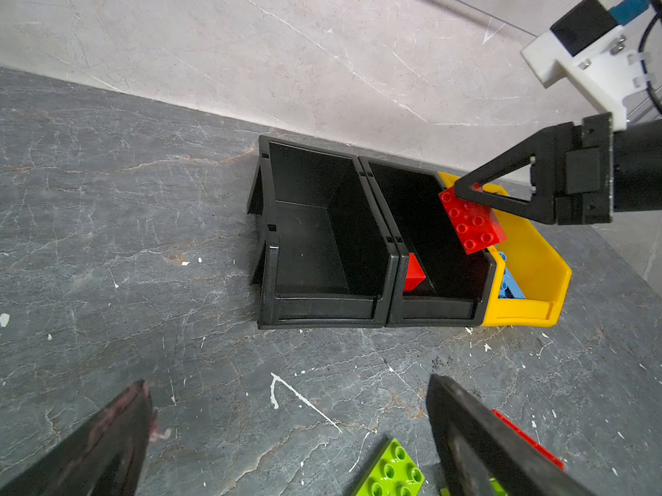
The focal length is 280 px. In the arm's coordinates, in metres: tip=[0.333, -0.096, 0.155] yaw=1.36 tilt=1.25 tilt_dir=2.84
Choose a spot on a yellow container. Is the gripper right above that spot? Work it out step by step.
Yellow container: at (539, 269)
Spot straight below the gripper: (234, 471)
Error right in the image ≈ 0.348 m
Error up in the image ≈ 0.191 m
Image right, in the arm's axes = (cos(yaw), sin(yaw)) = (cos(1.36), sin(1.36)) = (0.209, 0.978)
Image up, in the arm's axes = (-sin(yaw), cos(yaw)) = (-0.978, 0.209)
Move = error right × image right + error up × image up = 0.348 × (0.209, 0.978) + 0.191 × (-0.978, 0.209) = (-0.114, 0.380) m
Target = tip + move = (0.333, -0.096) + (-0.114, 0.380) = (0.219, 0.284) m
Distance to move = √((-0.114)² + 0.380²) = 0.397 m
Lined up (within 0.02 m)? 0.397 ≥ 0.02, so no
